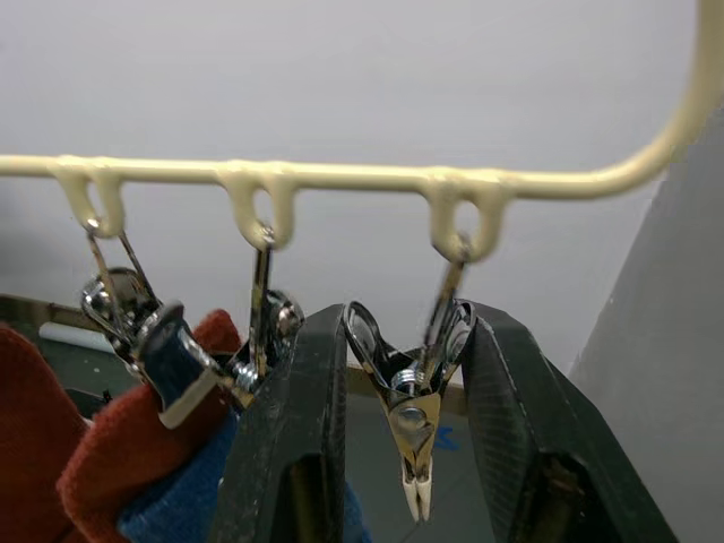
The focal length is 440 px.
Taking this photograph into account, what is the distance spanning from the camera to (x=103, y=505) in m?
0.10

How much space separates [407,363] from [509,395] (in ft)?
0.10

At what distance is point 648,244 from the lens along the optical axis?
0.72 metres

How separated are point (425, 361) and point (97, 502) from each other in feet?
0.28

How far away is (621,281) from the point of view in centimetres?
78.1

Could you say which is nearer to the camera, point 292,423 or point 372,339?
point 292,423

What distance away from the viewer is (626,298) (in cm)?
77.1

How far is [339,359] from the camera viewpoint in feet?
0.26

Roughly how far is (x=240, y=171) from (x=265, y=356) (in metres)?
0.05

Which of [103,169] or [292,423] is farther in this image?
[103,169]

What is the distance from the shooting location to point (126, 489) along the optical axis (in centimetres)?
10.5

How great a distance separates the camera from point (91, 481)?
101 mm

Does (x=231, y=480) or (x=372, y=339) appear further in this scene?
(x=372, y=339)

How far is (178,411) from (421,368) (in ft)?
0.20

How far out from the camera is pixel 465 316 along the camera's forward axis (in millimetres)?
93

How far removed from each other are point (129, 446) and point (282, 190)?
7.2 centimetres

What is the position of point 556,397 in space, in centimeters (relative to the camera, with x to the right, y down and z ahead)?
(3.0, 2.0, 6.8)

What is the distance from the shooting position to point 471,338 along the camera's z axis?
9.1cm

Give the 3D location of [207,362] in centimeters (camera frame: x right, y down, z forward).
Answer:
(-3.9, 2.4, 11.2)

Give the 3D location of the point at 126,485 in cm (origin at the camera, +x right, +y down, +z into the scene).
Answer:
(-5.7, 5.2, 10.5)

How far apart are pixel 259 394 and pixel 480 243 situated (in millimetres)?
47
